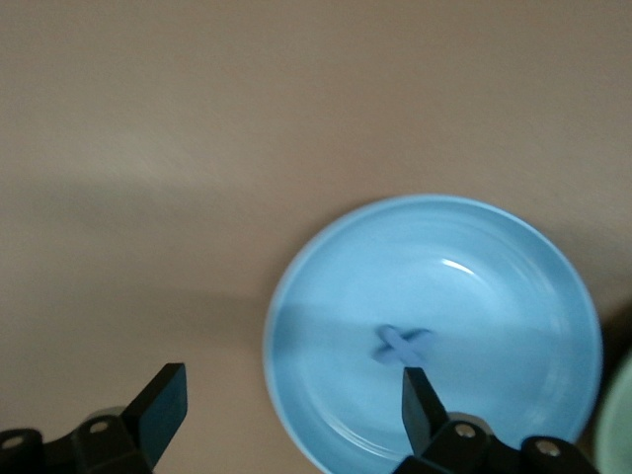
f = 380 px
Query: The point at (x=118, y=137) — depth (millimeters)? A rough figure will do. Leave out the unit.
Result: 261
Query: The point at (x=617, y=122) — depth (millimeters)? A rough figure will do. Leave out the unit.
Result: 232
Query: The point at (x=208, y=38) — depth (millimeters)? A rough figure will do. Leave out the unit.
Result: 250
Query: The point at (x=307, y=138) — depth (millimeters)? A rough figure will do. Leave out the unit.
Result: 250
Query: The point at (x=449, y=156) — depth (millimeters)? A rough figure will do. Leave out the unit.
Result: 243
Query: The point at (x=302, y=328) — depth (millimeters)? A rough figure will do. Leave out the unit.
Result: 250
